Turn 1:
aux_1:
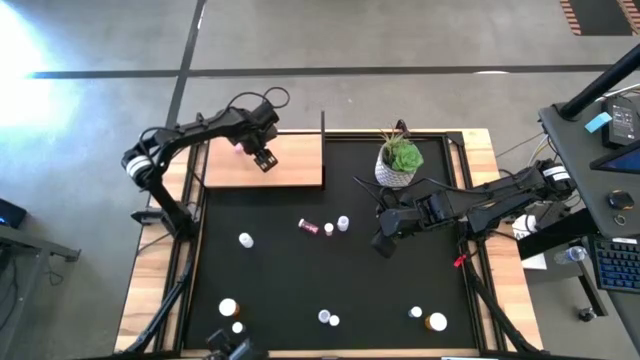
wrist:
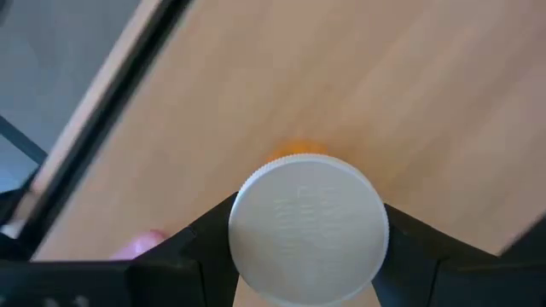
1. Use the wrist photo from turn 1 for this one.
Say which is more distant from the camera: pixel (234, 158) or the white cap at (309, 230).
pixel (234, 158)
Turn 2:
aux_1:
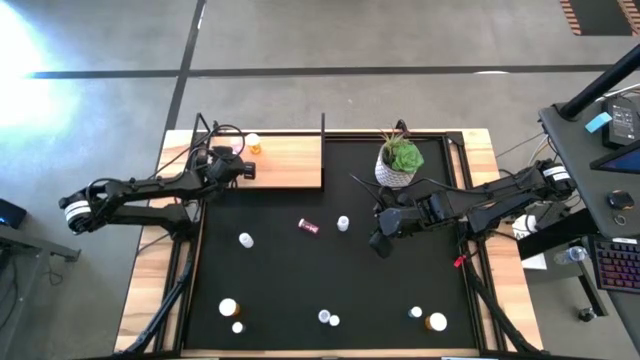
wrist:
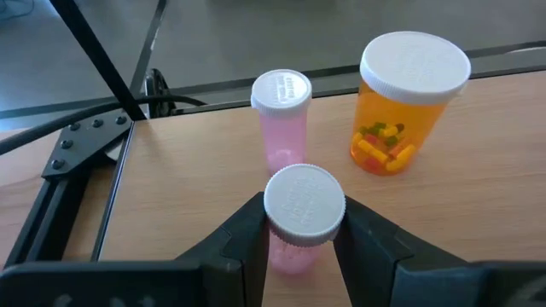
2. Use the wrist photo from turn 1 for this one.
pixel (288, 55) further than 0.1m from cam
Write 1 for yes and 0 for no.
1
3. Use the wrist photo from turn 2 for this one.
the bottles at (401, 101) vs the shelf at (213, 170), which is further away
the shelf
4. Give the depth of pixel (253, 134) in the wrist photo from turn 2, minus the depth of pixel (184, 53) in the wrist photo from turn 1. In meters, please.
0.052m
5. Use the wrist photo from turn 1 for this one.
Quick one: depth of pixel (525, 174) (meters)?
0.128m
